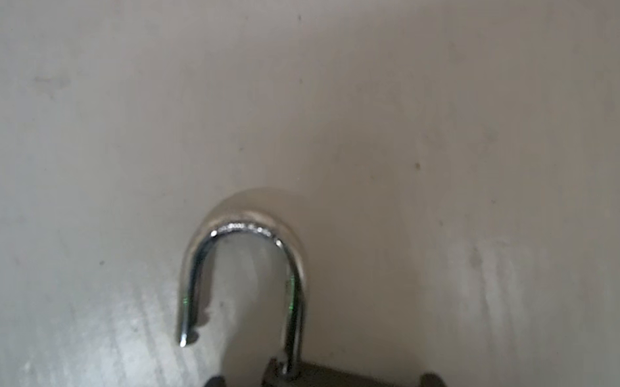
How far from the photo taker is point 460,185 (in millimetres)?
90

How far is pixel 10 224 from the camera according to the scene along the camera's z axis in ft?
0.311

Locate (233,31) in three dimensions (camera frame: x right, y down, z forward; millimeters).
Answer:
(-15, -30, 84)

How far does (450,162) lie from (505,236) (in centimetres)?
1.9

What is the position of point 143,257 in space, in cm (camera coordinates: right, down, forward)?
(-3.5, 1.2, 9.6)

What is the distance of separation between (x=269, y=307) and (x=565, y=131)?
0.229ft

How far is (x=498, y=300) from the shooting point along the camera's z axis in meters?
0.095

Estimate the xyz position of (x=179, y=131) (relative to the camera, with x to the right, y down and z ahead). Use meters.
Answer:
(-0.026, -0.012, 0.089)

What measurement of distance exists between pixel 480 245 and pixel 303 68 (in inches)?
1.97

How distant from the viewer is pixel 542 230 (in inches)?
3.60

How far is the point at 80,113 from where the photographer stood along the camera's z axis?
0.089m

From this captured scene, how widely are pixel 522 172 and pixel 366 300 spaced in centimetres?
4.1

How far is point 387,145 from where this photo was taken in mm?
89

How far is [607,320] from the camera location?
9.5cm

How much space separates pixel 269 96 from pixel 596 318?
82mm

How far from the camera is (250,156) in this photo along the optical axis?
0.090 meters

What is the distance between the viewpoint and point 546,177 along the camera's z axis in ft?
0.291
